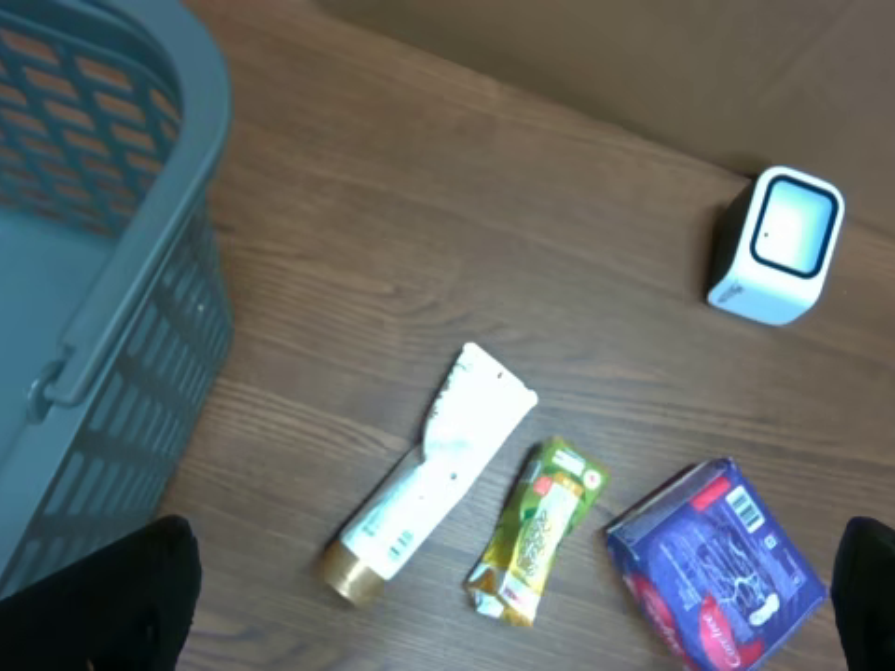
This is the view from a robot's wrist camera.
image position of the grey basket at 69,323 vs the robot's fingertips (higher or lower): higher
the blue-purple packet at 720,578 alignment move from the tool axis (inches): right by 6.3, down by 11.3
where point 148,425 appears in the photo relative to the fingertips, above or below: above
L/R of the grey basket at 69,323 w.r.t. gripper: left
